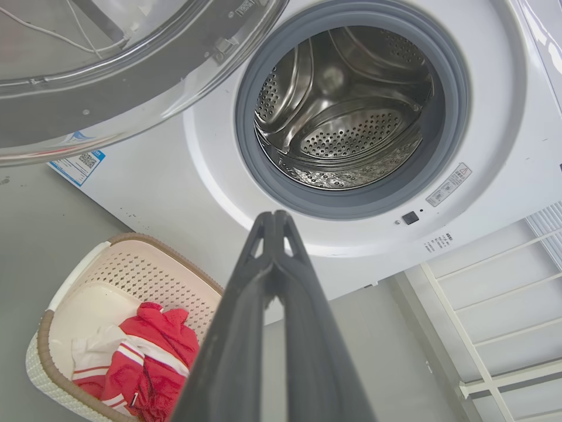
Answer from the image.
Operator: Is it the spot at 249,214 or the spot at 551,47 that's farther from the camera?
Robot: the spot at 249,214
Operator: What distance separates the spot at 8,382 from the camera in centimeters?
Robot: about 37.1 cm
Operator: How far is the spot at 168,252 to the spot at 322,200 in centimeters?
Robot: about 29.5 cm
Operator: dist the spot at 249,214 to the spot at 516,363 in centimeters?
Robot: about 173.5 cm
Operator: How far is the spot at 8,382 away from the spot at 429,407 in centimeters?
Robot: about 159.8 cm
Operator: Report the depth value at the spot at 429,407. (Unit: centimeters)
Robot: about 133.5 cm
Operator: What's the depth of the spot at 516,363 in this frame in centimeters?
Robot: about 143.8 cm
Operator: Tell me how far into the scene the spot at 168,252 sits, measured from the camera. (Unit: centimeters)
Robot: about 50.0 cm
